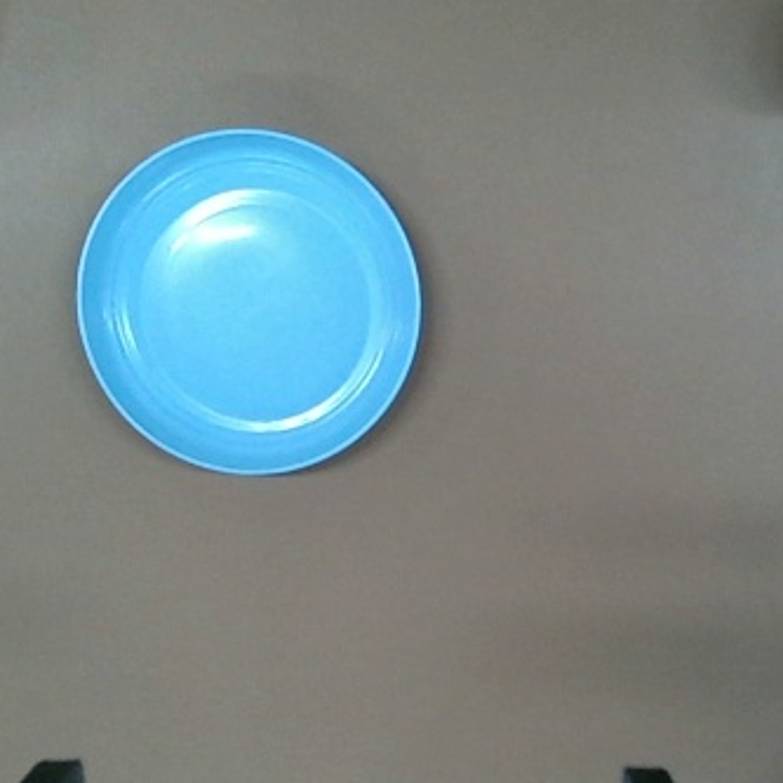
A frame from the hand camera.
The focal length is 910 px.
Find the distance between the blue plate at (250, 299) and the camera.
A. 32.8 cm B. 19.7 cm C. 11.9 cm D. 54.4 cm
D.
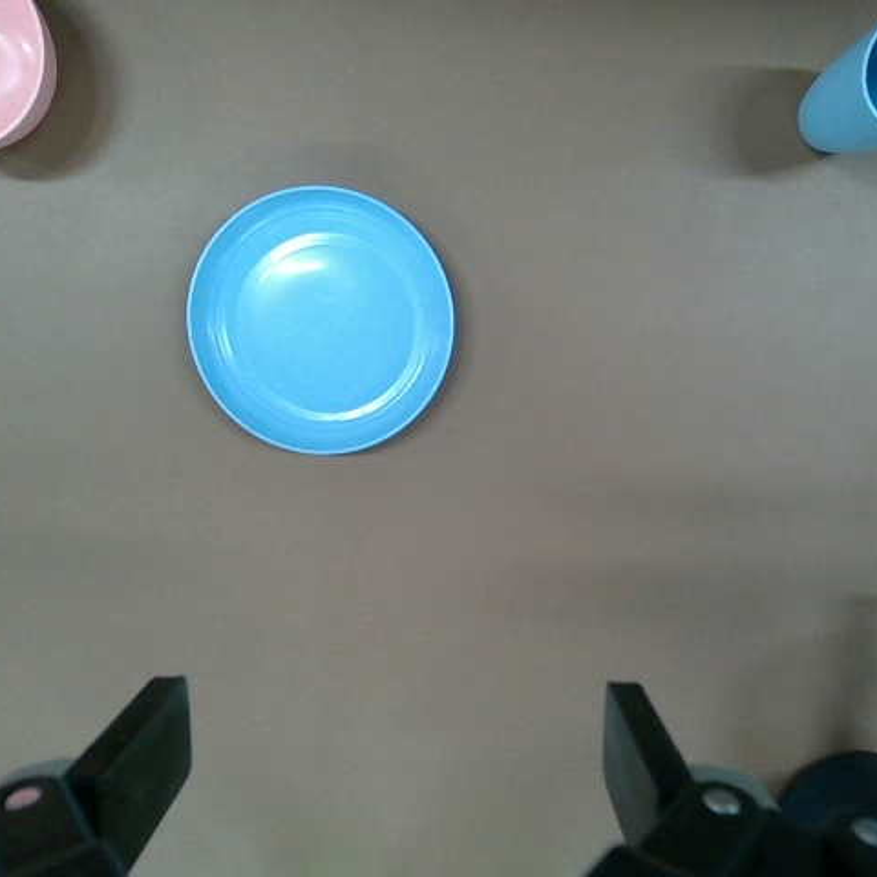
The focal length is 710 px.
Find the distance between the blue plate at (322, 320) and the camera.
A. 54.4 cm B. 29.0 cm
A.
